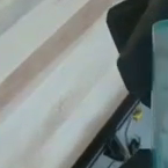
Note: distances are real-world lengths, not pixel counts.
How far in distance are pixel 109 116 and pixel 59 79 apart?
172 mm

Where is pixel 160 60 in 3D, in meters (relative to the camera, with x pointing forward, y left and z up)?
(0.095, -0.020, 0.006)

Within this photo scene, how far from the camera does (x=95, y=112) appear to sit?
570 millimetres

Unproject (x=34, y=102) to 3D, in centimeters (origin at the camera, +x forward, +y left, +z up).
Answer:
(44.0, 5.3, -2.1)

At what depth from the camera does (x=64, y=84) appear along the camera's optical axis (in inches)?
18.75

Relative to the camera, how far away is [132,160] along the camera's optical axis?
0.309ft

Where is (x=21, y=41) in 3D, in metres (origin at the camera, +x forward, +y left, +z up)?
(0.390, 0.059, 0.042)

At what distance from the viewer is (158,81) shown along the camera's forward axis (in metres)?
0.10

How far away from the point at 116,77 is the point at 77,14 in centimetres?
16.7

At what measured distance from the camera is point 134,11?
19.8 cm

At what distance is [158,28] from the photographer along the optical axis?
97mm

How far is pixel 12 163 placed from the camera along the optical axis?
44.9cm

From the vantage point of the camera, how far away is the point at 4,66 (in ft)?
1.25

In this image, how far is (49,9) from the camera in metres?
0.41
